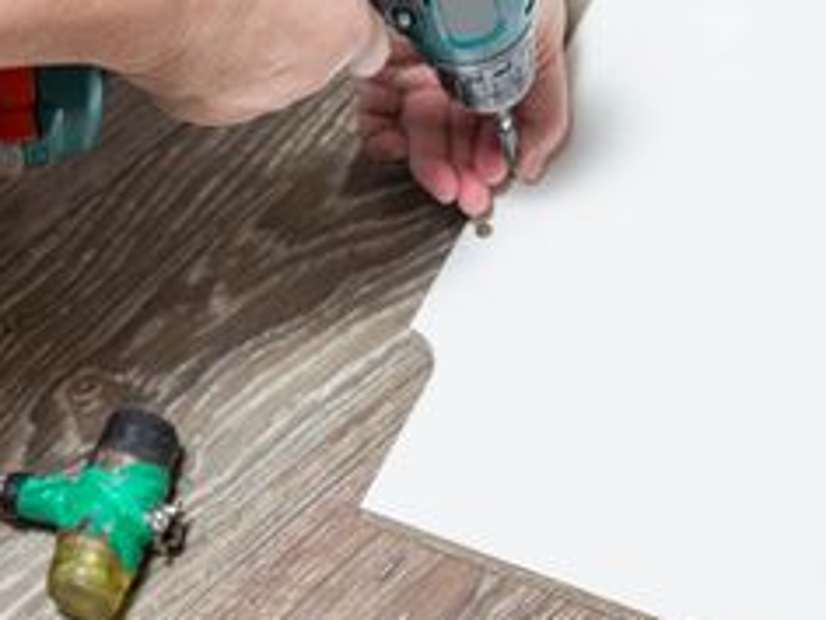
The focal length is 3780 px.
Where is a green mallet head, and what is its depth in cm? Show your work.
Pixel: (110, 513)
Opposite edges: (68, 614), (152, 411)
Size in the image = sqrt((152 - 68)**2 + (614 - 411)**2) = 220 px
Real size ~ 8.9 cm
Distance from the camera = focal length * real size / size in the image = 3780 * 8.9 / 220 = 152.9 cm
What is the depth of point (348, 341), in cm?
160.5
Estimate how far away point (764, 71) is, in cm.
161.6
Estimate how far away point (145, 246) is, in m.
1.643
